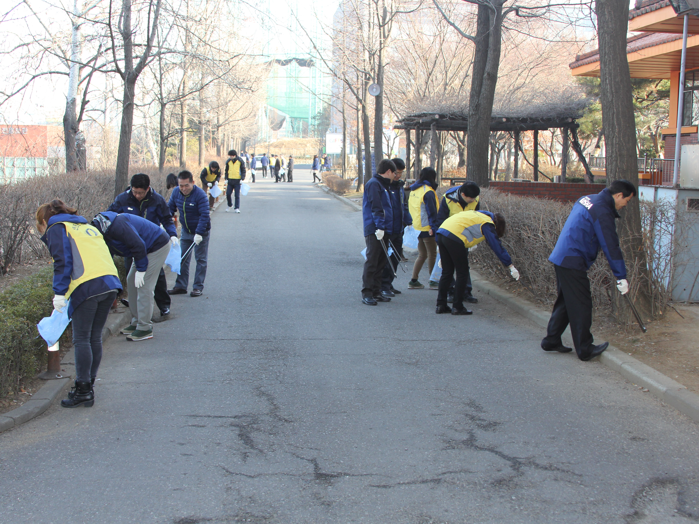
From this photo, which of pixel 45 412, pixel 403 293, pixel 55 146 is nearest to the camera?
pixel 45 412

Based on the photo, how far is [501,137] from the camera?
30.9m

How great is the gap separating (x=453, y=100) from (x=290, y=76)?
11898mm

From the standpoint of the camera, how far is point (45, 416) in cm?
461

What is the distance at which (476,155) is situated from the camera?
1297 cm

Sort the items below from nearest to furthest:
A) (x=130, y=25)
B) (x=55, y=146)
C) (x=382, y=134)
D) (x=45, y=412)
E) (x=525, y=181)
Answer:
(x=45, y=412) < (x=130, y=25) < (x=525, y=181) < (x=382, y=134) < (x=55, y=146)

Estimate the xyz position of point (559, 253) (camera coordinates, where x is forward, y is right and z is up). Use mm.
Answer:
(5827, 1910, 79)

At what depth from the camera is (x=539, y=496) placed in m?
3.50

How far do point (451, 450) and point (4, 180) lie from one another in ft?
37.5

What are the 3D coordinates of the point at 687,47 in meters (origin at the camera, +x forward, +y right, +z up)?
(13.61, 7.19, 4.55)

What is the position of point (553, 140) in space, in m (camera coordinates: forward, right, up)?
(39.05, 12.46, 7.42)

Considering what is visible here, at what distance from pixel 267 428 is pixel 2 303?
9.85ft

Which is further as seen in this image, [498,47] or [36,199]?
[498,47]

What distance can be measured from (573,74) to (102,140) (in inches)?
732

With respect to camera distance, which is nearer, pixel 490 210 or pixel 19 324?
pixel 19 324

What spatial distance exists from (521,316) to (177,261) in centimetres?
424

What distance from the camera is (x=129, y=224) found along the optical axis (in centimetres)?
570

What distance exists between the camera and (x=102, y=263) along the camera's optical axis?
15.6 ft

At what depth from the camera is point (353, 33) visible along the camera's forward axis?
25.3m

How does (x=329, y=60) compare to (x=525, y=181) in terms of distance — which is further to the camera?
(x=329, y=60)

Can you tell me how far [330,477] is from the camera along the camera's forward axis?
368 cm

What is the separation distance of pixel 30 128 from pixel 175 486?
88.8 feet

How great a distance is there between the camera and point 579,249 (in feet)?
18.8
